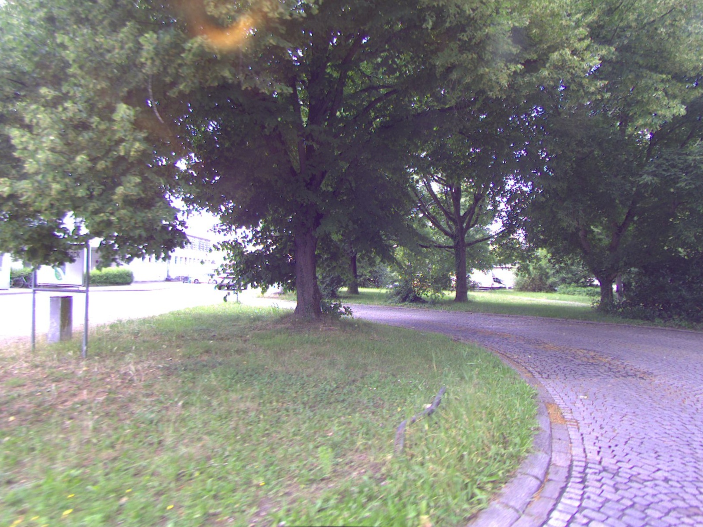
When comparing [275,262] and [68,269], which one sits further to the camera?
[275,262]

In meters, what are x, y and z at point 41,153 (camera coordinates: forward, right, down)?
(4.35, -3.20, -1.09)

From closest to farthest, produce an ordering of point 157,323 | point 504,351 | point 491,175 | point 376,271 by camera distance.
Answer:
point 504,351
point 157,323
point 491,175
point 376,271

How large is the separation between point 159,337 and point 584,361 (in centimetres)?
734

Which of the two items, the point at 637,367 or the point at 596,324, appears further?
the point at 596,324

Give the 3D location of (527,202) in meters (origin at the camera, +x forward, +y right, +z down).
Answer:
(14.37, 5.71, -1.91)

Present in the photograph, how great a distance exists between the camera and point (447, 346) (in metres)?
8.07

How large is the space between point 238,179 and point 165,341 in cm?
345

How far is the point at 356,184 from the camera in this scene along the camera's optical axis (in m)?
10.6

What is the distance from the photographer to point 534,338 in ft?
32.6

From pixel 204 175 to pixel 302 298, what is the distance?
11.7ft

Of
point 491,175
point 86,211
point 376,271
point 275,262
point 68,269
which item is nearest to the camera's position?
point 86,211

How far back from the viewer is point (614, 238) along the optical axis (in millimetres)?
16233

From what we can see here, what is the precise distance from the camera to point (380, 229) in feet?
32.1

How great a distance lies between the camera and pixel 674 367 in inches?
272

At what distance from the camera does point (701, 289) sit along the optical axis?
12308 mm

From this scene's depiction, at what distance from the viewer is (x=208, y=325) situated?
9.69 metres

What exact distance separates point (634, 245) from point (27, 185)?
50.2 feet

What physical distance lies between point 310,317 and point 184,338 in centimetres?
300

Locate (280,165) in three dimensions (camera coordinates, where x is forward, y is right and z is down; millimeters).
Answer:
(8866, -1458, -1939)

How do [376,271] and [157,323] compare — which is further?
[376,271]

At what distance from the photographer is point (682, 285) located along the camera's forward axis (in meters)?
12.9

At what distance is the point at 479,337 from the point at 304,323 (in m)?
4.07
